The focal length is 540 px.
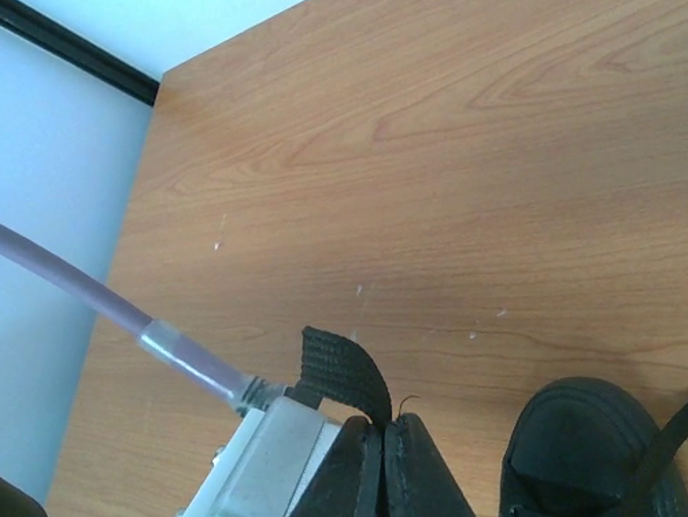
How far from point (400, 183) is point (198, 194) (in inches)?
11.31

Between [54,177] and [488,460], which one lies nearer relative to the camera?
[488,460]

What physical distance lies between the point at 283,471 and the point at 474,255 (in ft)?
0.892

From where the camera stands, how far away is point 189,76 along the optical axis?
73.0 cm

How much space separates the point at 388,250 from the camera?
1.360 feet

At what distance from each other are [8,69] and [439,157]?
0.588 meters

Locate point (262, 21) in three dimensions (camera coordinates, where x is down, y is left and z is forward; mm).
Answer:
(-287, 98, 651)

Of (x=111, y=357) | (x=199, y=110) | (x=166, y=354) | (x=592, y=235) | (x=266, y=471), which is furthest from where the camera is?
(x=199, y=110)

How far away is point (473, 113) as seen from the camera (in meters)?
0.401

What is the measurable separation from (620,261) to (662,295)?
0.030 meters

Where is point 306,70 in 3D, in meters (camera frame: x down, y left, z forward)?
(-0.196, 0.039, 0.560)

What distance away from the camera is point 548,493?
0.812 feet

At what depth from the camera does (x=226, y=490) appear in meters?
0.110

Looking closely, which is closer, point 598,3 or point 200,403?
point 598,3

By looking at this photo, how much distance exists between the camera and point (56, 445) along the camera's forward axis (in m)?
0.695

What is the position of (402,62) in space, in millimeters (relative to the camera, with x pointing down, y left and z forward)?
(-173, -52, 469)

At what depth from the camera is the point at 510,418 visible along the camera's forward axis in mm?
315

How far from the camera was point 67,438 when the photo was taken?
0.639 meters

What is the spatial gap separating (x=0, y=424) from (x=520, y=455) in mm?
633

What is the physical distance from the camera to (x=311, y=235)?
476mm

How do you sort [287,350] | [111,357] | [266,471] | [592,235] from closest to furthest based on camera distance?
[266,471], [592,235], [287,350], [111,357]

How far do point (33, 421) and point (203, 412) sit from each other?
0.313 m

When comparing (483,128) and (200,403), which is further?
(200,403)
